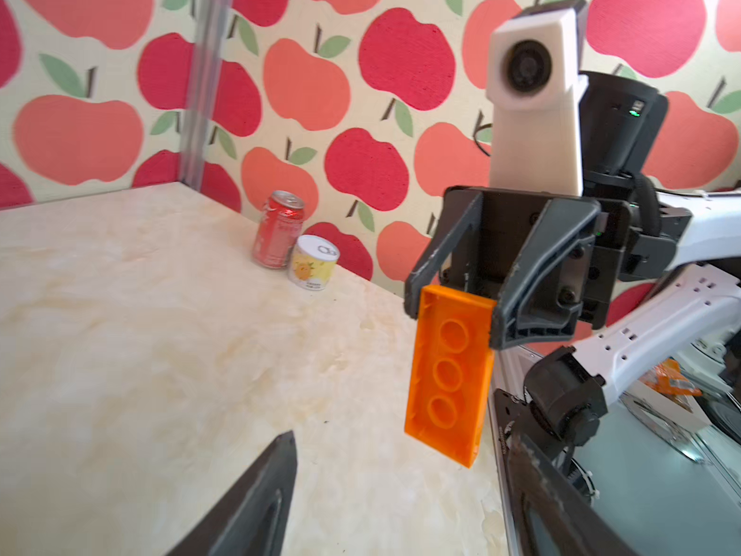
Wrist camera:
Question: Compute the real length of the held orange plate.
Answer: roughly 2.3 inches

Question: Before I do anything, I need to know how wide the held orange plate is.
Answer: roughly 1.2 inches

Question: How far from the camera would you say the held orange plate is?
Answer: roughly 4.6 inches

